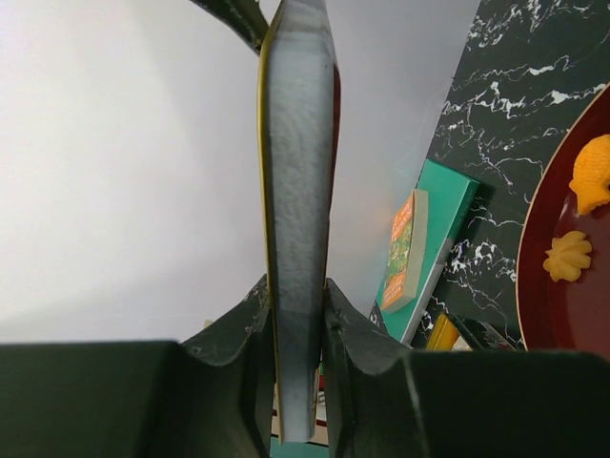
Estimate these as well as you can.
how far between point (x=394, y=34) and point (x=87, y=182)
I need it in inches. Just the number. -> 25.9
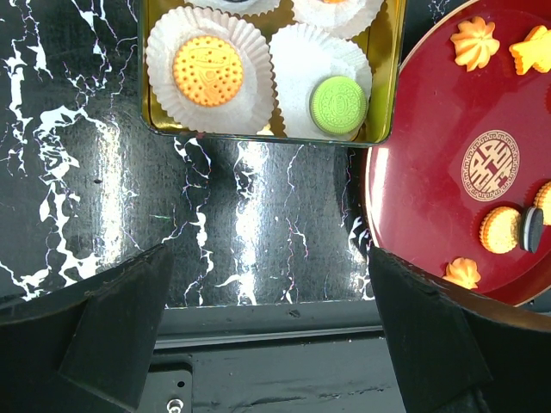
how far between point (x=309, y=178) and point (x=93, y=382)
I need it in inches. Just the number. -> 9.1
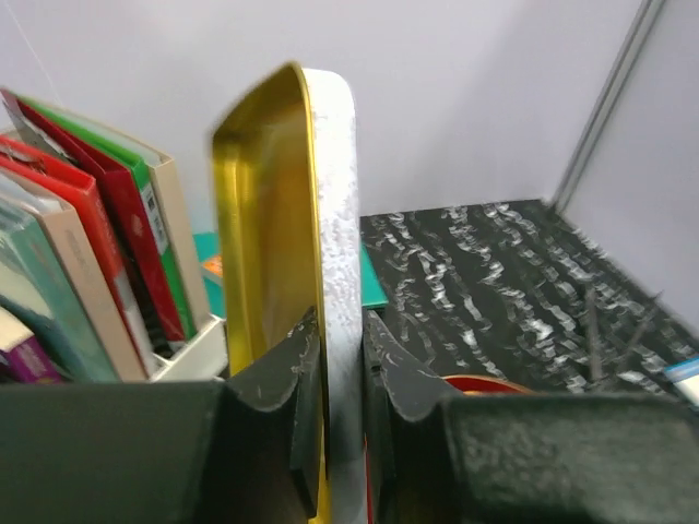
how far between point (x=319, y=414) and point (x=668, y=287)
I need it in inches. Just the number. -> 35.1
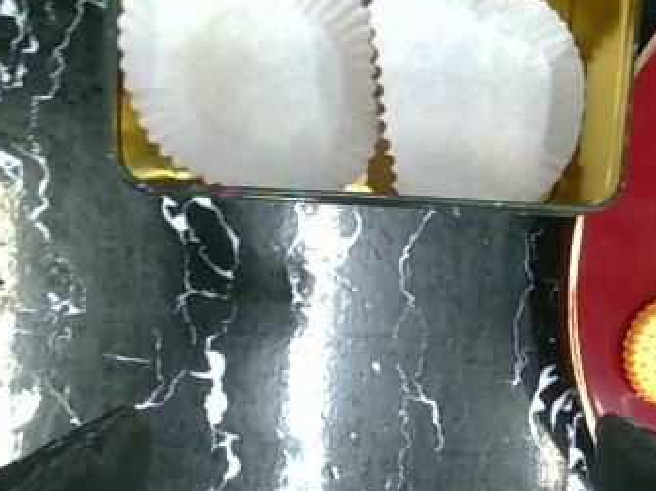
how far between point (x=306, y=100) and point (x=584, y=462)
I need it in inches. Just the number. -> 7.8
